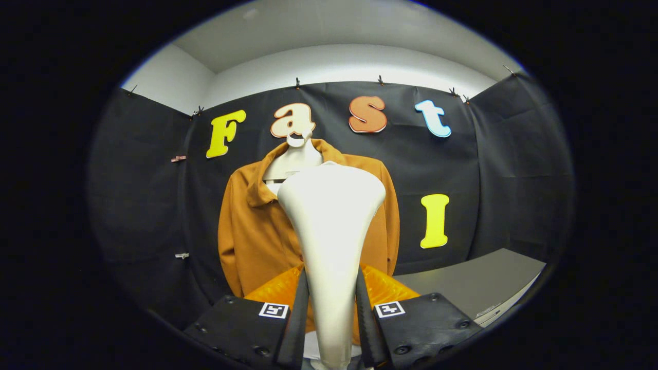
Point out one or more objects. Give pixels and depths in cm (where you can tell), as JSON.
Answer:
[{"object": "grey worktop", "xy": [478, 282]}, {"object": "brown shirt", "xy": [257, 231], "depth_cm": 32.8}]

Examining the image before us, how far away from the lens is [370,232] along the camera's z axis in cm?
32.3

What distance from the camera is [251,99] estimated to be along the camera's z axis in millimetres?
820

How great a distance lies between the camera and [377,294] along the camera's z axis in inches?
3.36

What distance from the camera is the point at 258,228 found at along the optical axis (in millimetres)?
329

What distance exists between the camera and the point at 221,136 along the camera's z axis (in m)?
0.800

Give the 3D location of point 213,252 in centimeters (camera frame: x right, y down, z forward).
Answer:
(-70.3, 40.5, 73.9)

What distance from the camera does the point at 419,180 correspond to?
2.494 ft

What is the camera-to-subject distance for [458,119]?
753 mm

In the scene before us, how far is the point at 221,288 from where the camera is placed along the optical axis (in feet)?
2.258

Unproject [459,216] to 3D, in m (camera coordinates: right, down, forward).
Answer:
(0.698, 0.152, 0.734)

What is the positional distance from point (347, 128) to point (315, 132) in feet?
0.525

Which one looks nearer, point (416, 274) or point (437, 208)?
point (416, 274)

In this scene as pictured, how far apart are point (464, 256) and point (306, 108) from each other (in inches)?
53.18

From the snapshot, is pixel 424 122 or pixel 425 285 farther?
pixel 424 122

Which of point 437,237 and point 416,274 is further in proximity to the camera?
point 437,237

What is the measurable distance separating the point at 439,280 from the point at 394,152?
0.675 meters

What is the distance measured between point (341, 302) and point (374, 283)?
30 mm
